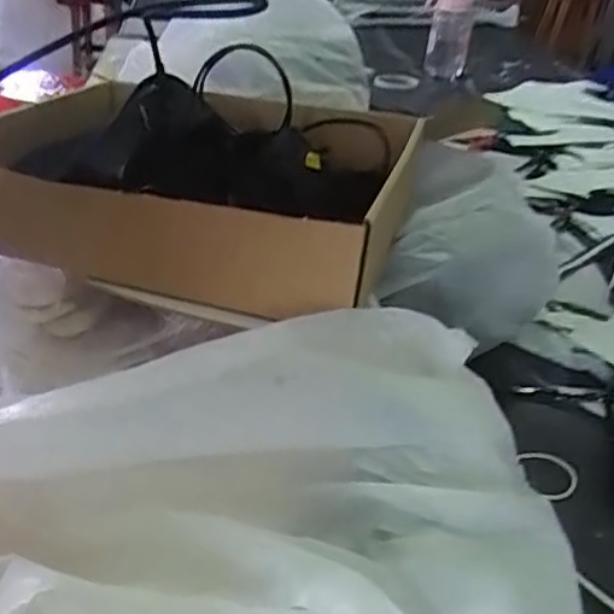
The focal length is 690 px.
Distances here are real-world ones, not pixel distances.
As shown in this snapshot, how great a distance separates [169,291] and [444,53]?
1.122 metres

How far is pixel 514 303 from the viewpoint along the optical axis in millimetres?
576

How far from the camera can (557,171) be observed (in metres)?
1.049

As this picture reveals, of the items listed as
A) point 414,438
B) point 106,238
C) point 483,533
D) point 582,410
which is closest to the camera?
point 483,533

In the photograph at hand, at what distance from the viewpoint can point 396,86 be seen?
4.612ft

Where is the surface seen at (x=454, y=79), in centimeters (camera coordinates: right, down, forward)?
(30.0, -46.7, 150.9)

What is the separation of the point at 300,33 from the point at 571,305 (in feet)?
1.958

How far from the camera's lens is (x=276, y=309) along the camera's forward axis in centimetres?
48.2

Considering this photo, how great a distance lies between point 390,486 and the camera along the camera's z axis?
1.281 ft

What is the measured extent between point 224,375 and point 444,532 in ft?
0.488

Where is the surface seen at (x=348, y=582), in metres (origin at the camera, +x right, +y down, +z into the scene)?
(0.019, 0.129, 0.318)

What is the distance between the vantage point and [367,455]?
0.400 meters

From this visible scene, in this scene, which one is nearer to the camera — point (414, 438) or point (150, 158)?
point (414, 438)

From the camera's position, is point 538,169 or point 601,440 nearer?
point 601,440

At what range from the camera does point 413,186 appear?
702mm

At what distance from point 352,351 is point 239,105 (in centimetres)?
37.0

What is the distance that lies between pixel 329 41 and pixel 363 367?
0.766 m

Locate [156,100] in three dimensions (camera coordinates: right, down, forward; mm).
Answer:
(-133, -180, 619)

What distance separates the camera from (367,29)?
6.598 ft

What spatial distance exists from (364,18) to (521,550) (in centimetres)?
192.4

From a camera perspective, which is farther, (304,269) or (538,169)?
(538,169)

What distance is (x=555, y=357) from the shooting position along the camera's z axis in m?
0.658

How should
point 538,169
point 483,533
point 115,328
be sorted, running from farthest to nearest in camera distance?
point 538,169
point 115,328
point 483,533
